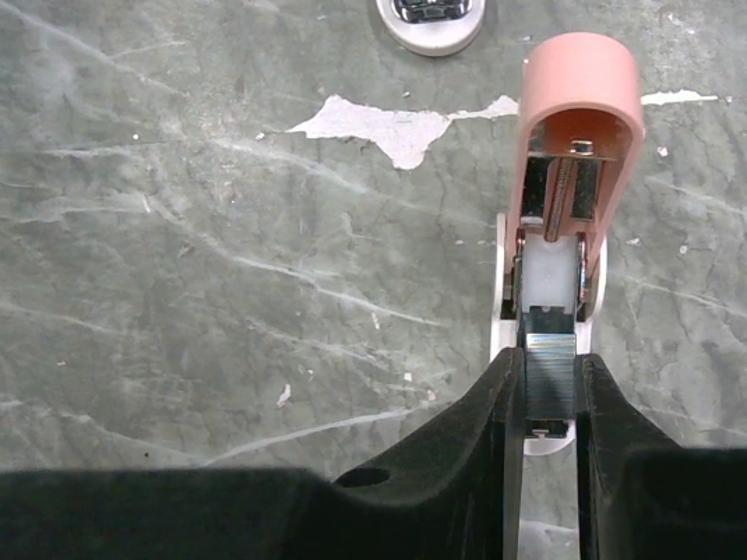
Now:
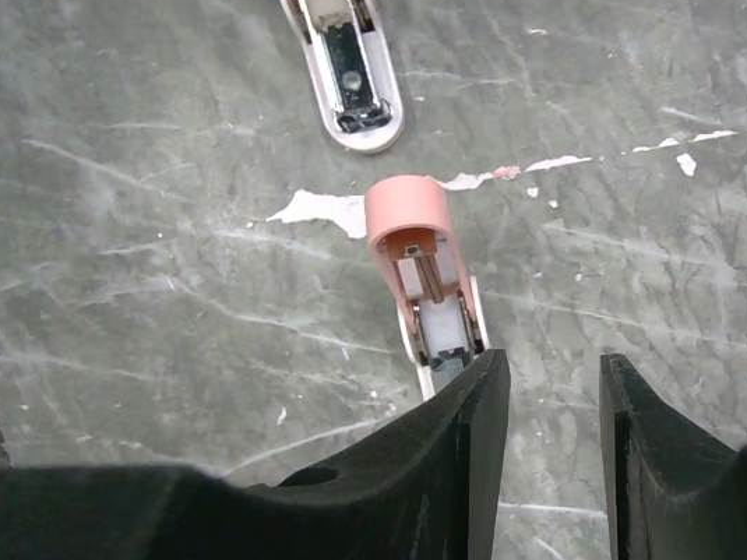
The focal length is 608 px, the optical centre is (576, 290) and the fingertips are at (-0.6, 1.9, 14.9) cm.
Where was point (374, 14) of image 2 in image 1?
out of view
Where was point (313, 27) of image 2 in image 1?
out of view
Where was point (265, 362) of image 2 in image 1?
[268, 323]
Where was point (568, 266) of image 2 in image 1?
[673, 233]
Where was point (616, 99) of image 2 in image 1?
out of view
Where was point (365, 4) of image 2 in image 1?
out of view
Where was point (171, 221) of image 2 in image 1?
[152, 119]
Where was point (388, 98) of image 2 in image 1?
out of view
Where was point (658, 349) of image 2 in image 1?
out of view
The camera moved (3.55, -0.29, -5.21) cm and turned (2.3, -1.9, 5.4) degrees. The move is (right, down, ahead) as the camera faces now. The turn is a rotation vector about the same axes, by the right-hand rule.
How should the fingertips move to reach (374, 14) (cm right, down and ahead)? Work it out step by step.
Match in image 1: out of view, so can't triangulate
Depth by eye ≈ 20.0 cm
Right of the camera = (x − centre x) × depth ÷ focal length = (374 − 576) × 20.0 ÷ 608 = -6.6 cm
Down from the camera = (y − centre y) × depth ÷ focal length = (14 − 290) × 20.0 ÷ 608 = -9.1 cm
Offset = (right, down, depth) − fingertips = (-6.6, -9.1, 20.0) − (-0.6, 1.9, 14.9) = (-6.0, -11.0, 5.1) cm
Between the fingers? no
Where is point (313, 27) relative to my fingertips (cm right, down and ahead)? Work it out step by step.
Match in image 1: out of view, so can't triangulate
Depth by eye ≈ 19.5 cm
Right of the camera = (x − centre x) × depth ÷ focal length = (313 − 576) × 19.5 ÷ 608 = -8.4 cm
Down from the camera = (y − centre y) × depth ÷ focal length = (27 − 290) × 19.5 ÷ 608 = -8.4 cm
Offset = (right, down, depth) − fingertips = (-8.4, -8.4, 19.5) − (-0.6, 1.9, 14.9) = (-7.8, -10.3, 4.6) cm
Between the fingers? no
